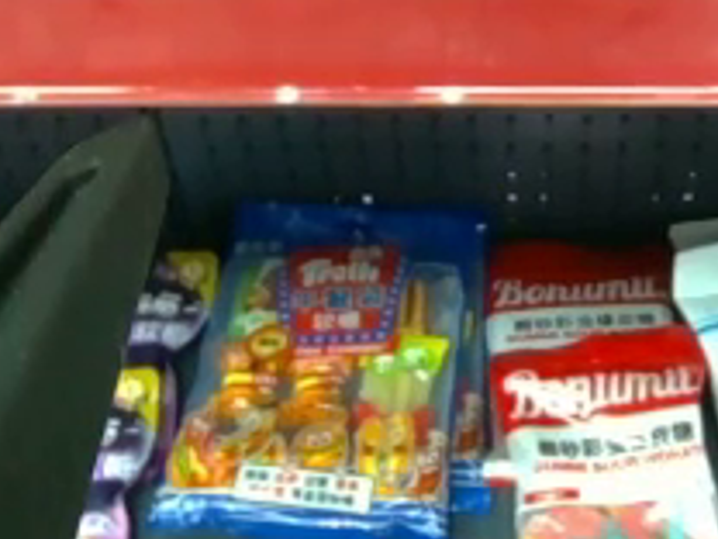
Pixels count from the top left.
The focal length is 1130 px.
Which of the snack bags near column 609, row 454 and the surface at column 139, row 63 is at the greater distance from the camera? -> snack bags near column 609, row 454
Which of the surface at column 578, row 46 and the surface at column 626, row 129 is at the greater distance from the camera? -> surface at column 626, row 129
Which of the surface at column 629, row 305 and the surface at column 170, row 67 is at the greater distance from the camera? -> surface at column 629, row 305
